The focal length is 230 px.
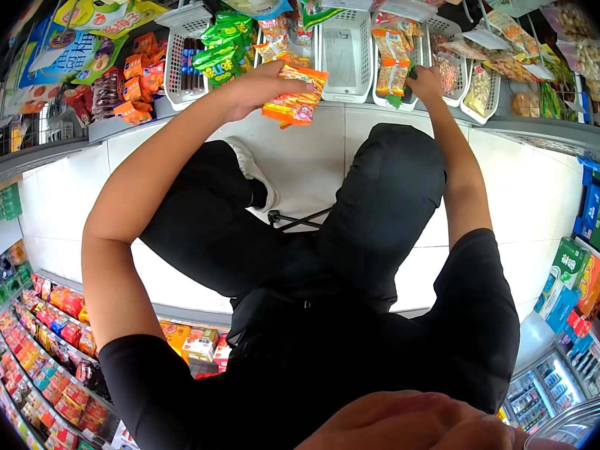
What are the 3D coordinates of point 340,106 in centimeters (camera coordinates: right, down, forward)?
(12.8, -37.4, 65.2)

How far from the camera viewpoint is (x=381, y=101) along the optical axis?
51.4 cm

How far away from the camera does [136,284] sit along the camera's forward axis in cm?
21.2

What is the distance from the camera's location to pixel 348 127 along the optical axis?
2.216 feet

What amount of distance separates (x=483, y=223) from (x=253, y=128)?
678mm

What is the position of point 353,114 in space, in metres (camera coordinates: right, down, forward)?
(0.169, -0.352, 0.658)

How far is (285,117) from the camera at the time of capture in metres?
0.33

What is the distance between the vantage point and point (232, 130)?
68.2cm

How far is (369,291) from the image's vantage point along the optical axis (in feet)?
1.44

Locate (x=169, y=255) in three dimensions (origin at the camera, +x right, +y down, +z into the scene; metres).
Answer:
(-0.216, 0.050, 0.335)

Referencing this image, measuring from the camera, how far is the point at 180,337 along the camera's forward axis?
804 mm

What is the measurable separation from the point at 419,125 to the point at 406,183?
1.969 feet

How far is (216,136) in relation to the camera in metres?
0.67

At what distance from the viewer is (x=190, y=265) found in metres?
0.35
